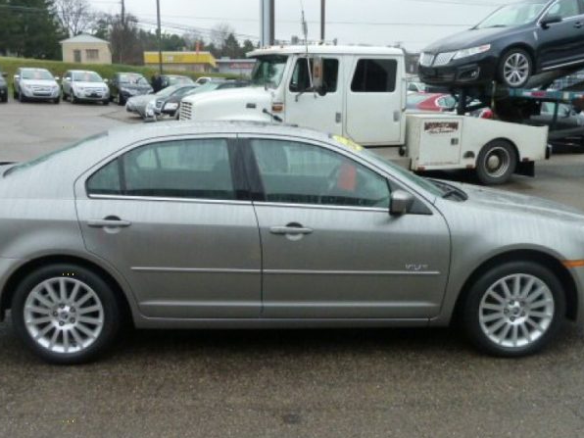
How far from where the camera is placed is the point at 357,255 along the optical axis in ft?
12.7

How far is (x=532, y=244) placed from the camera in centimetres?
401

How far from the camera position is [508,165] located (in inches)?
429

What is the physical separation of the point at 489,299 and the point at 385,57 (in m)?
6.14

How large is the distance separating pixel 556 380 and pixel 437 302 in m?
0.83

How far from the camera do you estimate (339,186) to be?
3993 mm

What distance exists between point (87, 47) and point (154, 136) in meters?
66.4

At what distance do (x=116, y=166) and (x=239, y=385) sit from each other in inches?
61.4

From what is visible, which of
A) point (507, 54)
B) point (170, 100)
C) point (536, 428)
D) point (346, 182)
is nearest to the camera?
point (536, 428)

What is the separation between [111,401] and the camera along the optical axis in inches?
136

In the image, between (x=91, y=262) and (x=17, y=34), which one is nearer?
(x=91, y=262)

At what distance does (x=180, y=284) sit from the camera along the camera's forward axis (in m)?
3.83

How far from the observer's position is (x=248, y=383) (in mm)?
3729

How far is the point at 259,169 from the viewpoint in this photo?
395 centimetres

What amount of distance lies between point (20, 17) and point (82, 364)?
217 ft

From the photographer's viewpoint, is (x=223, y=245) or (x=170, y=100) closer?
(x=223, y=245)

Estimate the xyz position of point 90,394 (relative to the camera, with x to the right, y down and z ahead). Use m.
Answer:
(-1.16, 1.01, 3.52)

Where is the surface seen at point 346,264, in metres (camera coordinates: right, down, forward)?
(0.34, 0.28, 3.88)

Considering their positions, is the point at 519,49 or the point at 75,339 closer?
the point at 75,339

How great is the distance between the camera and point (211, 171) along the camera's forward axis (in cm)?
391

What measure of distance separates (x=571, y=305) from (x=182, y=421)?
8.73 feet

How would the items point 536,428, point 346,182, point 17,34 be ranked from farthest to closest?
point 17,34, point 346,182, point 536,428

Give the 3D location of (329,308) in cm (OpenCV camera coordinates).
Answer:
(24, 56, 394)
